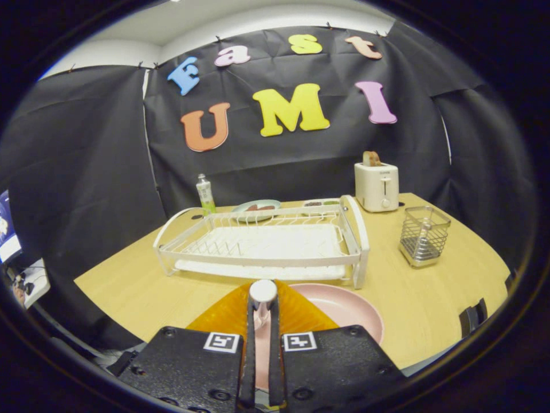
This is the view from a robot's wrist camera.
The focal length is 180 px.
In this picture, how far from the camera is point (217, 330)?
Relative to the camera, point (217, 330) sits at a depth of 71 millimeters.
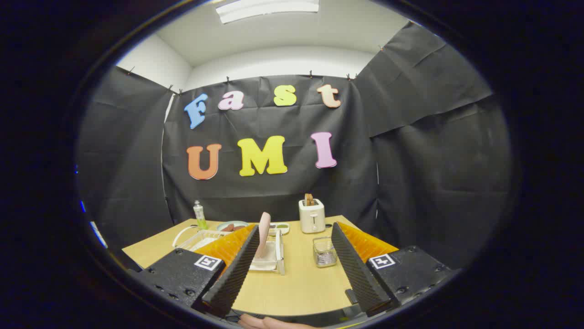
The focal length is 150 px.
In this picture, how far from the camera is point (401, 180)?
Relative to the camera, point (401, 180) sits at a depth of 781 millimeters.
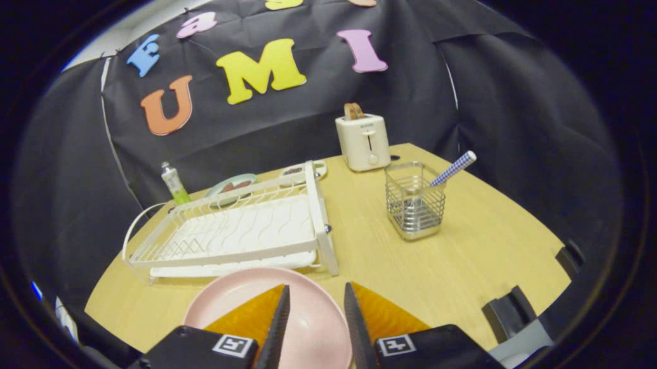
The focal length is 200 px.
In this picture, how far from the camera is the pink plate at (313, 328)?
Relative to the camera, the pink plate at (313, 328) sits at a depth of 161 millimeters.
